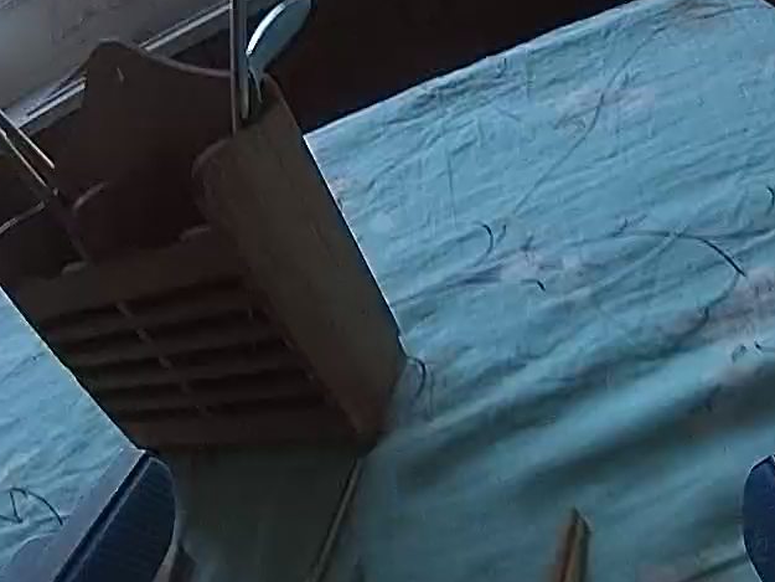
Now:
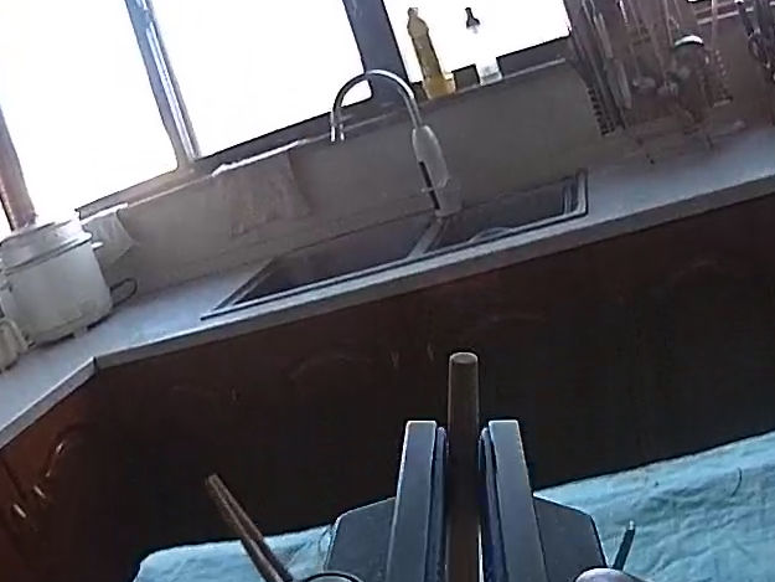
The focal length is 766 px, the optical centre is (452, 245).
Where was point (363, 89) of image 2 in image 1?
out of view
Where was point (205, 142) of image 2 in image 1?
out of view
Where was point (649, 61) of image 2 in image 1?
out of view
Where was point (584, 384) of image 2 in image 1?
hidden
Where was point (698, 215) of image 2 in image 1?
out of view
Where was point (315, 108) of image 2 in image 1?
out of view
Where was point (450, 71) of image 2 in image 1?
out of view
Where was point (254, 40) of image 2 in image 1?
out of view
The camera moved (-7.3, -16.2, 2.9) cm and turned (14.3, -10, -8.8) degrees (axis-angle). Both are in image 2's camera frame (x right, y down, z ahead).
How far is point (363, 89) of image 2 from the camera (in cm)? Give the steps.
Same point in image 1: out of view, so can't triangulate
Estimated depth: about 196.5 cm
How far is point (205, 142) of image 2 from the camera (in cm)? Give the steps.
Same point in image 1: out of view, so can't triangulate
Estimated depth: about 214.4 cm
